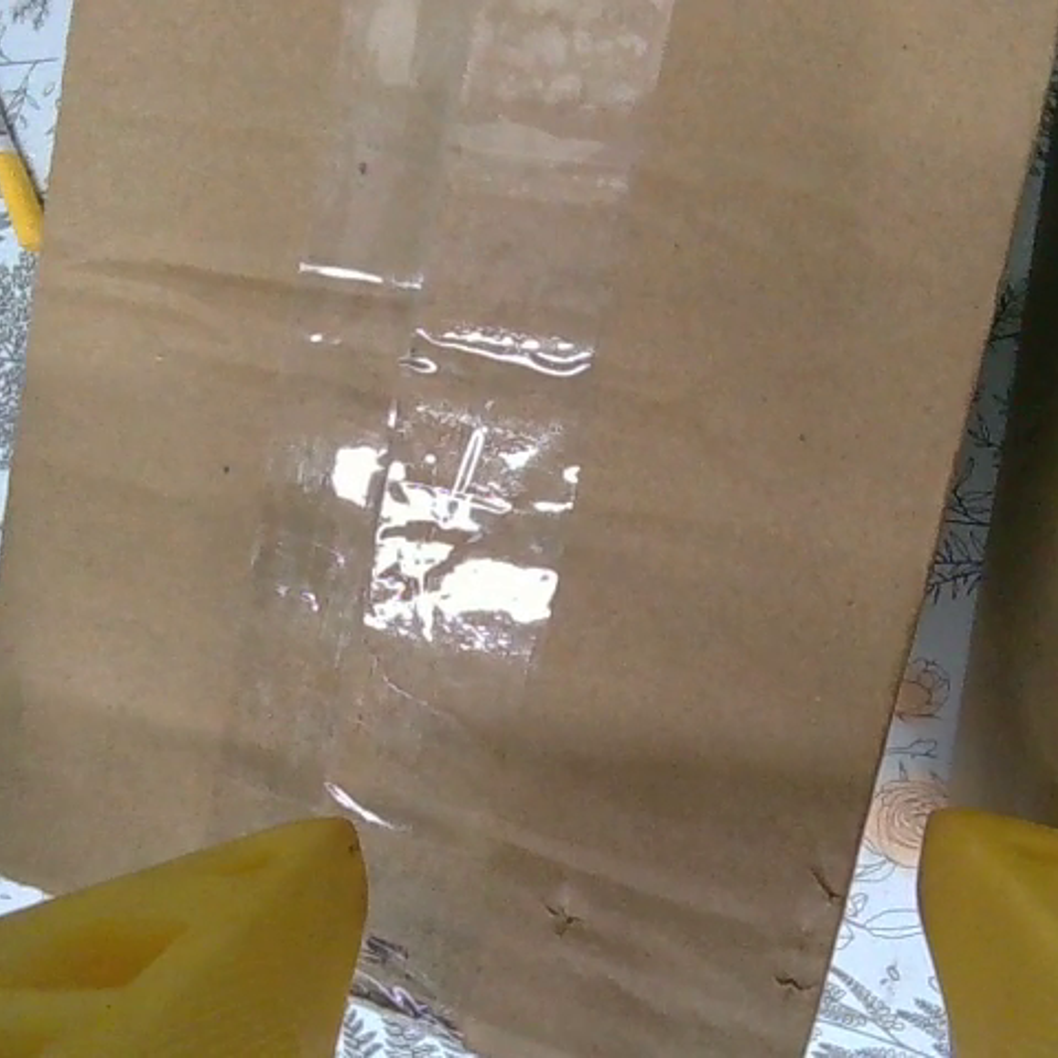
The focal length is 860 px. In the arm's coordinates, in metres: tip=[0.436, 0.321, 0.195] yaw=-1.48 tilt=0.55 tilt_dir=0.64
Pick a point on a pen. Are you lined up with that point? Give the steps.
Pen: at (12, 175)
Going straight down, the gripper lands at: (670, 825)
Gap right in the image ≈ -0.307 m
Gap up in the image ≈ 0.188 m
Image right, in the arm's axes = (cos(yaw), sin(yaw)) = (cos(-1.48), sin(-1.48)) = (0.091, -0.996)
Image up, in the arm's axes = (-sin(yaw), cos(yaw)) = (0.996, 0.091)
Move = gap right * image right + gap up * image up = -0.307 * (0.091, -0.996) + 0.188 * (0.996, 0.091) = (0.159, 0.323) m
Goal = tip + move = (0.436, 0.321) + (0.159, 0.323) = (0.595, 0.644) m
Length of the move = sqrt(0.159^2 + 0.323^2) = 0.360 m
Lined up (within 0.02 m)? 0.360 >= 0.02, so no
